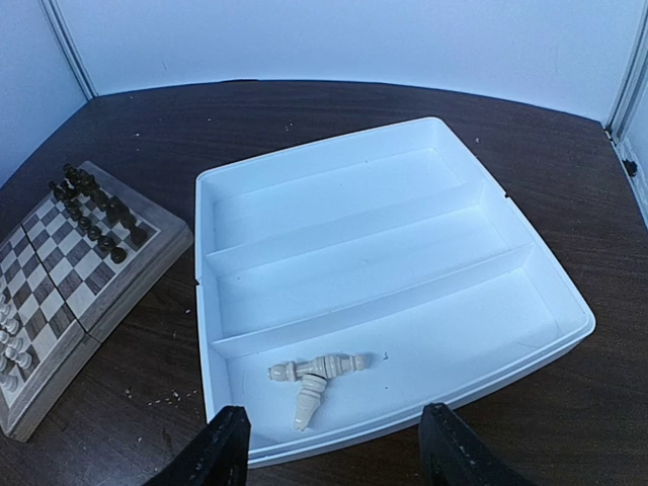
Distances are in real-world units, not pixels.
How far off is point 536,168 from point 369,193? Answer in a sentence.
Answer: That's roughly 208 mm.
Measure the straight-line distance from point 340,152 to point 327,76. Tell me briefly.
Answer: Close to 273 mm.
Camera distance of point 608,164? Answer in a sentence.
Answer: It's 346 mm away.
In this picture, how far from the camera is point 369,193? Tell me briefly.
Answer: 340 mm or so.
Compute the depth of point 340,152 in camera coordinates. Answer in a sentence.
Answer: The camera is 354 mm from point 340,152.
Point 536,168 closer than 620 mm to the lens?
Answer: yes
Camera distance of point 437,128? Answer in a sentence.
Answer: It's 352 mm away.
